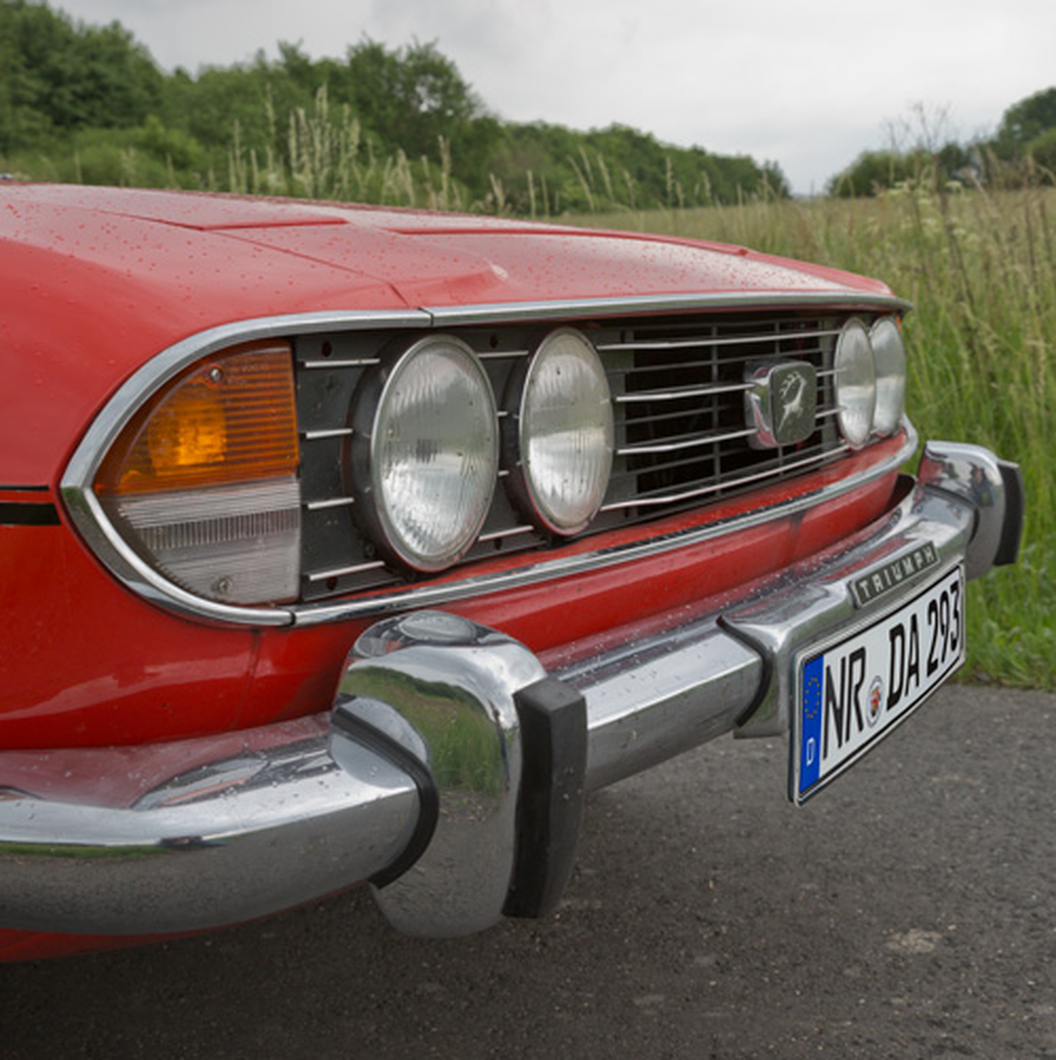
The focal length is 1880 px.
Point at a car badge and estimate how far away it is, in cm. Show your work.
Pixel: (780, 404)
Edge pixels: (769, 448), (790, 362)
Apparent size = sqrt((790 - 769)^2 + (448 - 362)^2) = 89 px
Real size: about 8.6 cm
Distance = focal length * real size / apparent size = 1880 * 8.6 / 89 = 181.7 cm
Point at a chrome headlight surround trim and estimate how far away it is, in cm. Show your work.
Pixel: (360, 322)
Edge pixels: (68, 505), (904, 309)
Apparent size = sqrt((904 - 68)^2 + (505 - 309)^2) = 859 px
Real size: about 61.9 cm
Distance = focal length * real size / apparent size = 1880 * 61.9 / 859 = 135.5 cm
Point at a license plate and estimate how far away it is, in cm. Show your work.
Pixel: (875, 680)
Edge pixels: (790, 786), (964, 577)
Apparent size = sqrt((964 - 790)^2 + (786 - 577)^2) = 272 px
Real size: about 26.0 cm
Distance = focal length * real size / apparent size = 1880 * 26.0 / 272 = 179.7 cm
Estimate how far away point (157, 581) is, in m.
1.361
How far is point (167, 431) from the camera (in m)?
1.367
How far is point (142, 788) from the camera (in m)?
1.337
